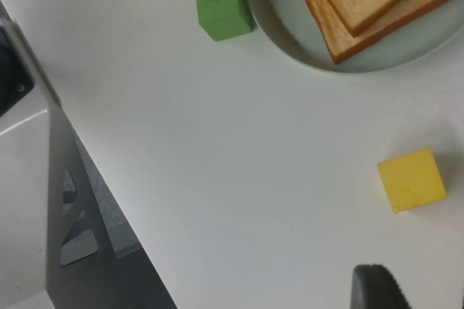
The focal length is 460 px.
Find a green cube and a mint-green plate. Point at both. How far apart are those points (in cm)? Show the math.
Green cube: at (225, 19), depth ≈ 35.5 cm
Mint-green plate: at (286, 21), depth ≈ 36.8 cm
Difference in the image plane ≈ 4.8 cm
Depth difference = 36.8 - 35.5 = 1.3 cm
Distance = √(difference in the image plane² + depth difference²) = √(4.8² + 1.3²) = 5.0 cm
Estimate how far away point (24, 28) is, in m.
0.459
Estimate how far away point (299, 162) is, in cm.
35.9
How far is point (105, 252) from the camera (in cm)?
62.6
